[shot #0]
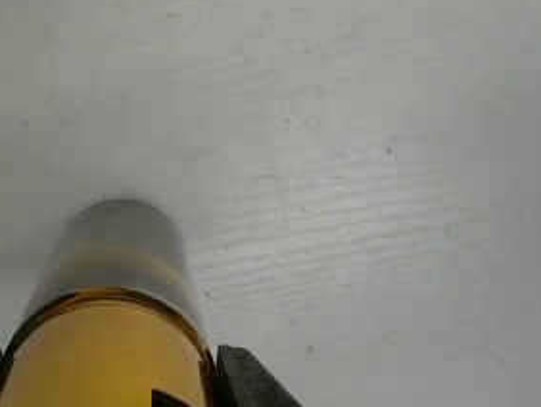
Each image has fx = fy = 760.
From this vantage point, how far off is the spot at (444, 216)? The camera is 26.5 cm from the spot at (444, 216).
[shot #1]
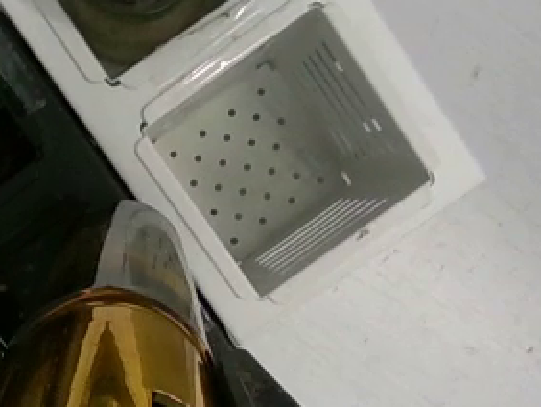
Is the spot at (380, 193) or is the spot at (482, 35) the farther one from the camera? The spot at (482, 35) is farther.
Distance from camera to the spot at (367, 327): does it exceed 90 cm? No.
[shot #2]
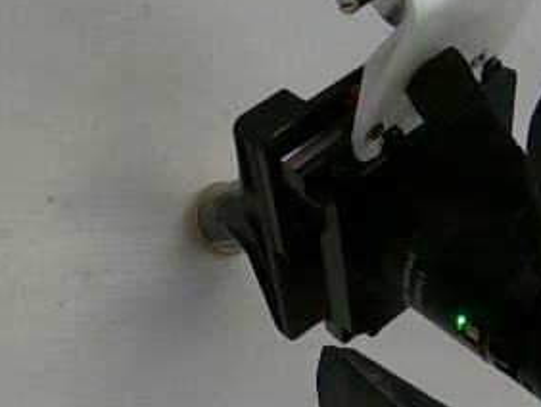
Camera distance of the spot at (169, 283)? Looks like 40.2 cm.
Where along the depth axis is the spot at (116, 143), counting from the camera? 40.3 cm from the camera.
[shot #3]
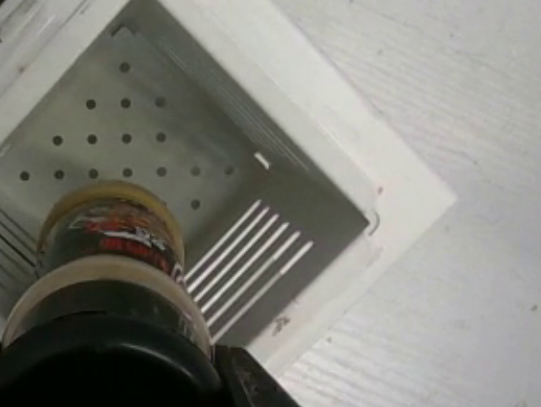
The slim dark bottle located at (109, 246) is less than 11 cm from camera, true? No.
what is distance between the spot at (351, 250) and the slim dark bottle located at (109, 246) roughly 5.8 cm
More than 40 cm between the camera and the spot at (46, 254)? No.
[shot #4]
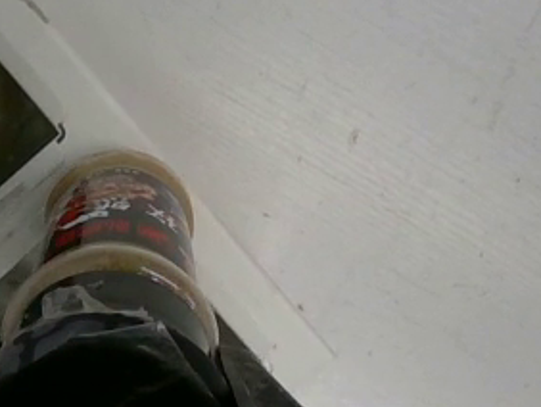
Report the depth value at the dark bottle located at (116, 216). It's about 16.7 cm away.
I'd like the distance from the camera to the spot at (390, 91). That's 35.7 cm.
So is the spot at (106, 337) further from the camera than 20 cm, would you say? No.
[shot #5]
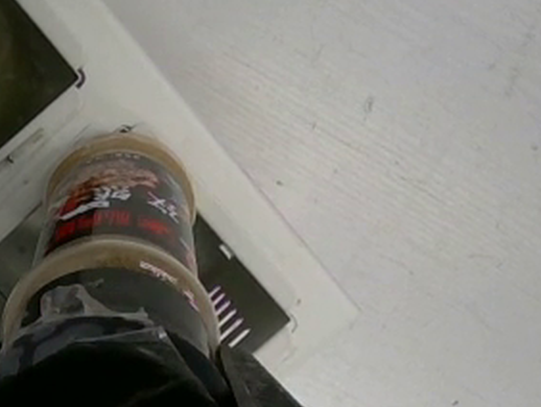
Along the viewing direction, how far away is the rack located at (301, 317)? 22.1 cm, roughly.
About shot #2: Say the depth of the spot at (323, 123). Looks like 22.9 cm.
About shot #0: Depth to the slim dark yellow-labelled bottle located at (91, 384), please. The slim dark yellow-labelled bottle located at (91, 384) sits about 9.9 cm away.
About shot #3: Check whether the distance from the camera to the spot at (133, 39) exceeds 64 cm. No.
